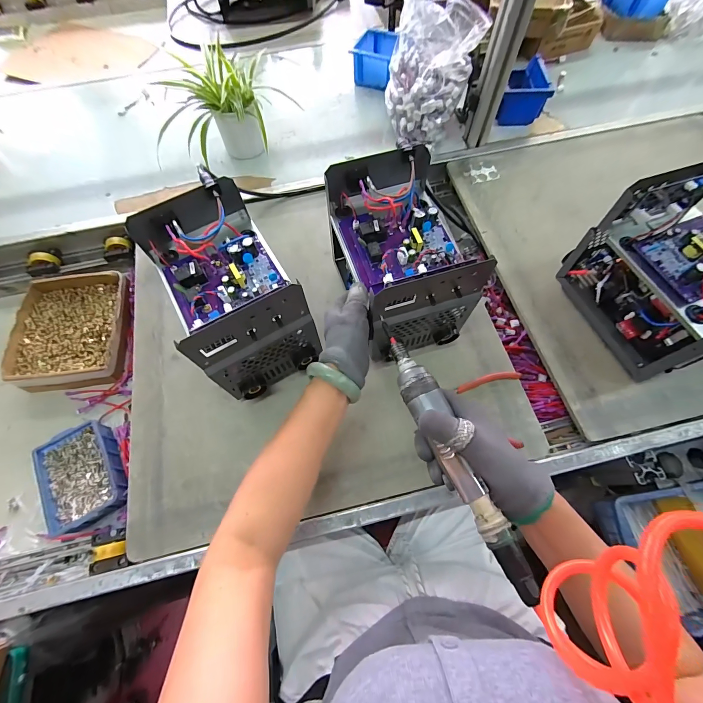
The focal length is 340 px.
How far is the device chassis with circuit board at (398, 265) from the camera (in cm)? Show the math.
Endpoints: (369, 155), (450, 342)
True size ~ 29.3 cm
Size in the image = sqrt((450 - 369)**2 + (342 - 155)**2) = 204 px
Distance from the camera = focal length * true size / size in the image = 340 * 29.3 / 204 = 48.8 cm
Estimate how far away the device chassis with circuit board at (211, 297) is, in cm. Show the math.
Endpoints: (161, 203), (277, 383)
True size ~ 30.8 cm
Size in the image = sqrt((277 - 161)**2 + (383 - 203)**2) = 214 px
Distance from the camera = focal length * true size / size in the image = 340 * 30.8 / 214 = 48.9 cm
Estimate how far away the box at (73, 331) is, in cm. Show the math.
Endpoints: (8, 337), (127, 337)
True size ~ 22.5 cm
Size in the image = 127 - 8 = 119 px
Distance from the camera = focal length * true size / size in the image = 340 * 22.5 / 119 = 64.3 cm
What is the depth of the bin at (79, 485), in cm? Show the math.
Endpoints: (63, 432), (87, 528)
True size ~ 15.8 cm
Size in the image = sqrt((87 - 63)**2 + (528 - 432)**2) = 99 px
Distance from the camera = focal length * true size / size in the image = 340 * 15.8 / 99 = 54.3 cm
